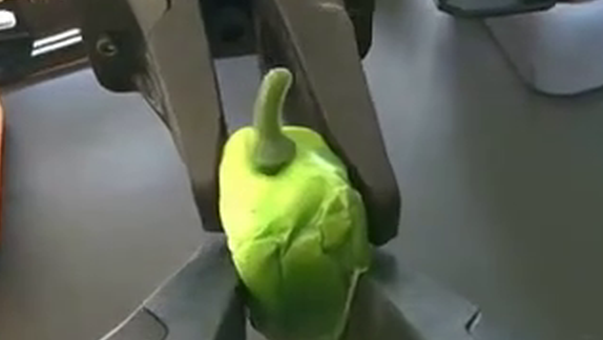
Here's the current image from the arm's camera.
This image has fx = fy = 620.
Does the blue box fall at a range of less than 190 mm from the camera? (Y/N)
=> No blue box in view, so I can't say.
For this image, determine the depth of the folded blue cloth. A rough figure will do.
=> I can't tell, because I don't see any folded blue cloth.
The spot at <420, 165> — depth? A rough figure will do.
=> The depth is 401 mm.
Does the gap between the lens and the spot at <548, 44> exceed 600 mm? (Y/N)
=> N.
